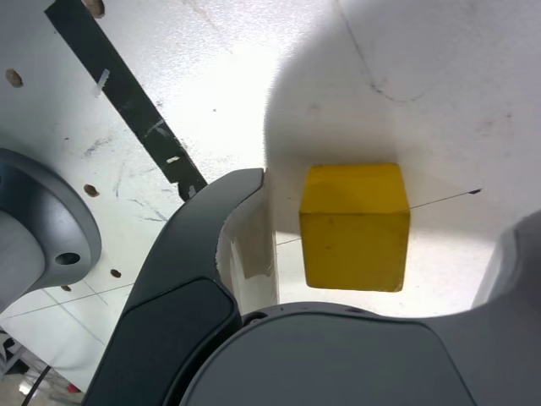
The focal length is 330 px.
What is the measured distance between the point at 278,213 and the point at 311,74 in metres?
0.073

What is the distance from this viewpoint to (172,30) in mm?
135

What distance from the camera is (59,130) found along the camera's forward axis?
175 mm

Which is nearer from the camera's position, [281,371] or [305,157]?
[281,371]

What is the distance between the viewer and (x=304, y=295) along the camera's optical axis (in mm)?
207

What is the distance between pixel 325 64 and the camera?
0.131 metres

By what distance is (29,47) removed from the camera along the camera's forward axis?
0.501 ft

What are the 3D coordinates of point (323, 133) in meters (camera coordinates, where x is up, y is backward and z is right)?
(0.031, -0.146, 0.024)

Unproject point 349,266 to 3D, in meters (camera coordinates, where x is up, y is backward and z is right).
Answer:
(-0.025, -0.133, 0.033)

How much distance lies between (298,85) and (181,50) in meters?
0.052

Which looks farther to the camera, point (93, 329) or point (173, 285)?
point (93, 329)

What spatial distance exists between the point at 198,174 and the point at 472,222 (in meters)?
0.137

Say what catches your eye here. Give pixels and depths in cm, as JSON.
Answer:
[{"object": "narrow black strip", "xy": [128, 93], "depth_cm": 15.5}, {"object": "yellow cube", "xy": [355, 226], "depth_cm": 12.3}]

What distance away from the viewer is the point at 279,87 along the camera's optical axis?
0.139 m

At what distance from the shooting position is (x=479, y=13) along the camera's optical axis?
112 millimetres

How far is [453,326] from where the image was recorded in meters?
0.057

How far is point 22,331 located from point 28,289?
14.7 centimetres

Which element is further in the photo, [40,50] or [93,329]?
[93,329]
